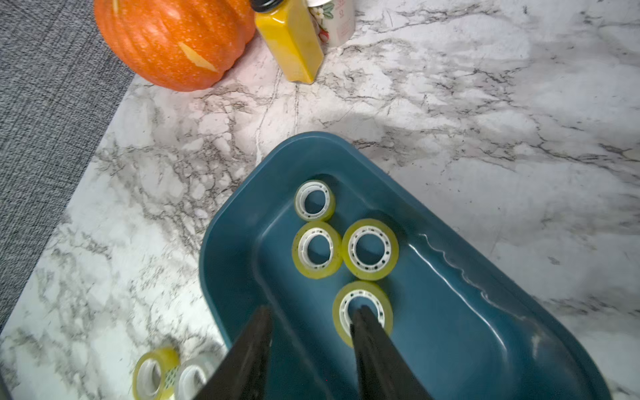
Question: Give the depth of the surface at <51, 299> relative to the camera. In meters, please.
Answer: I'd estimate 0.356 m.

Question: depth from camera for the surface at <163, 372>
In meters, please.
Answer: Close to 0.236 m.

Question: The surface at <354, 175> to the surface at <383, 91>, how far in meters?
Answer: About 0.115 m apart.

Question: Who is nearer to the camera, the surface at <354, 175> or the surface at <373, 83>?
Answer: The surface at <354, 175> is nearer.

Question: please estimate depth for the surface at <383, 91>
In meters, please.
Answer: Somewhere near 0.253 m.

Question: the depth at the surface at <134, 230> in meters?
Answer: Its depth is about 0.332 m.

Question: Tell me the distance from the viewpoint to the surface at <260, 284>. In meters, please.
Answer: About 0.233 m from the camera.

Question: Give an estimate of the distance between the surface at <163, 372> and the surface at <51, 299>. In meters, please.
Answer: I get 0.286 m.

